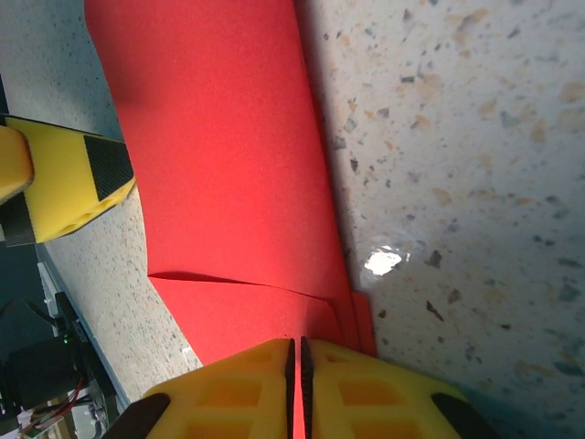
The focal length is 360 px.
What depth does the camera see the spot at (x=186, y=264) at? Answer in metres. Approx. 0.131 m
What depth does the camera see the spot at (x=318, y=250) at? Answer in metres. Approx. 0.081 m
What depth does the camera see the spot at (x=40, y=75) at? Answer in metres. Approx. 0.292 m
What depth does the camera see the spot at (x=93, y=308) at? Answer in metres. Approx. 0.332 m
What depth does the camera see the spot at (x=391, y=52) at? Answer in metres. Approx. 0.062 m
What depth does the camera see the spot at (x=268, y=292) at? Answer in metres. Approx. 0.099 m
